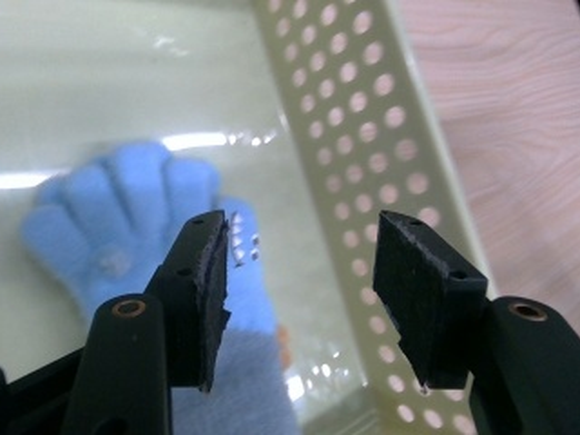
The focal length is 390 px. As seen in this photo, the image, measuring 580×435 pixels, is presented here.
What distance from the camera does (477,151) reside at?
0.328 meters

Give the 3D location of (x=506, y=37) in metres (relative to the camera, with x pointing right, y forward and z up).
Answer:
(0.217, 0.405, 0.182)

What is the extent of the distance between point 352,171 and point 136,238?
105mm

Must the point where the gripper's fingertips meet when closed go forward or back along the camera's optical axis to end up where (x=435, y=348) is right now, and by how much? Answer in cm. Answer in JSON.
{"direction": "back", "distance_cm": 3.6}

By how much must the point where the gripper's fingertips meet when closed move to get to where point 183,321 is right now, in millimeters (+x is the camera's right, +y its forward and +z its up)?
(-23, -41, -13)

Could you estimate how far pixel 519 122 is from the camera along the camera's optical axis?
0.378 metres

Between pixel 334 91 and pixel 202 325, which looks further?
pixel 334 91

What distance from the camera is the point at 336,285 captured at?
21.6 centimetres

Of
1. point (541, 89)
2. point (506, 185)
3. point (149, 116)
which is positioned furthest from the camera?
point (541, 89)

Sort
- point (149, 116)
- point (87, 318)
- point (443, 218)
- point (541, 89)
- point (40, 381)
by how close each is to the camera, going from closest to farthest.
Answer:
point (40, 381) → point (87, 318) → point (443, 218) → point (149, 116) → point (541, 89)

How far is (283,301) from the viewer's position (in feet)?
0.654

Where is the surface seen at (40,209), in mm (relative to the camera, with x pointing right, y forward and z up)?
(-94, 141, 3)

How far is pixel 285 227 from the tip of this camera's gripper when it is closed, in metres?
0.097

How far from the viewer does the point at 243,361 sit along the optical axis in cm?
15.2

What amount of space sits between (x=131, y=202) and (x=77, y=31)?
0.090 meters

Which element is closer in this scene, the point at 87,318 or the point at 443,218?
the point at 87,318

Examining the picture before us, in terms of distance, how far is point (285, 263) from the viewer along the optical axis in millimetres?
205

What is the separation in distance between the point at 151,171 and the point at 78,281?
52 millimetres

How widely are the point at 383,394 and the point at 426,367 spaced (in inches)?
5.58

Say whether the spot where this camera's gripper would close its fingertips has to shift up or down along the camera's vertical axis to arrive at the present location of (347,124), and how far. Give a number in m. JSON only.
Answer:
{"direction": "up", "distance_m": 0.051}

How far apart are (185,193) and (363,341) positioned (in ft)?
0.395

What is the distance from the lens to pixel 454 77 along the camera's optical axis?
13.22 inches

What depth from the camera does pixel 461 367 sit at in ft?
0.256

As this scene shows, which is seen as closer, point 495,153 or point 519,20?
point 495,153

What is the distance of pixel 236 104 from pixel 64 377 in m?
0.173

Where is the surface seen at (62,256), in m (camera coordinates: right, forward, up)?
(-0.081, 0.135, -0.014)

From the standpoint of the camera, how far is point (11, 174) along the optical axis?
0.147 meters
